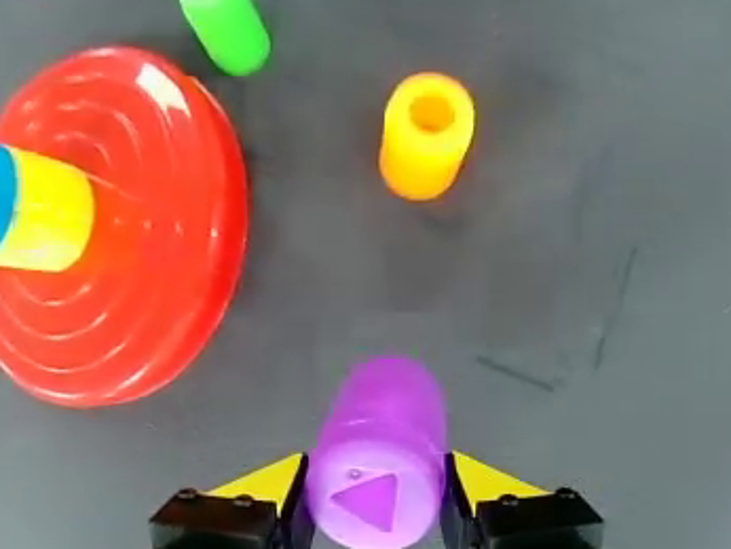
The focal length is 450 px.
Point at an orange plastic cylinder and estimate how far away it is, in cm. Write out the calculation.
Location: (429, 110)
Edges: (382, 131), (470, 142)
Size in the image = √((470 − 382)² + (142 − 131)²) = 89 px
True size ≈ 2.7 cm
Distance = focal length × true size ÷ size in the image = 450 × 2.7 ÷ 89 = 13.7 cm
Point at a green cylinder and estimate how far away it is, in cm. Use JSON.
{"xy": [222, 17], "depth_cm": 13.6}
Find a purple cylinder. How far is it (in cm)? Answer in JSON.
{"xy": [379, 471], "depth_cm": 7.8}
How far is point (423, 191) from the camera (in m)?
0.169
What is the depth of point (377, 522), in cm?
7.8
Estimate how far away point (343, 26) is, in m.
0.176
